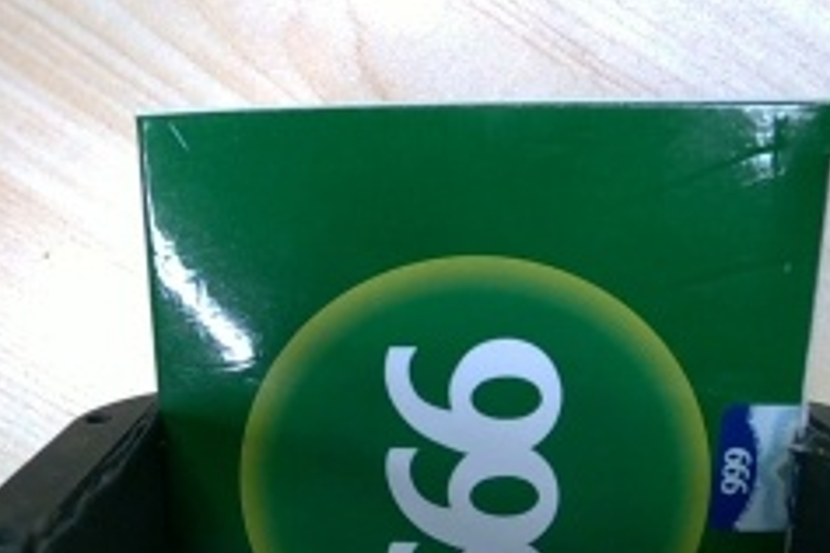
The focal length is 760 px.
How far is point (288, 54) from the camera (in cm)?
15.2
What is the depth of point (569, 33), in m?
0.148
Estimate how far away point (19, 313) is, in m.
0.167
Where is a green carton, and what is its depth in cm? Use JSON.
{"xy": [485, 292], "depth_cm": 8.0}
